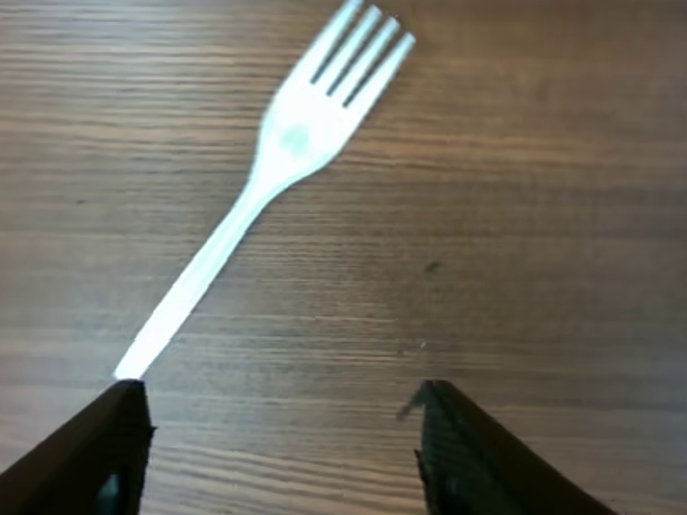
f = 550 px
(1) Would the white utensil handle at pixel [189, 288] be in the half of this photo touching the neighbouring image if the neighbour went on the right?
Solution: no
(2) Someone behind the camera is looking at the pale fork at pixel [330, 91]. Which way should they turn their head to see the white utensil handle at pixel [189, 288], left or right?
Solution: left
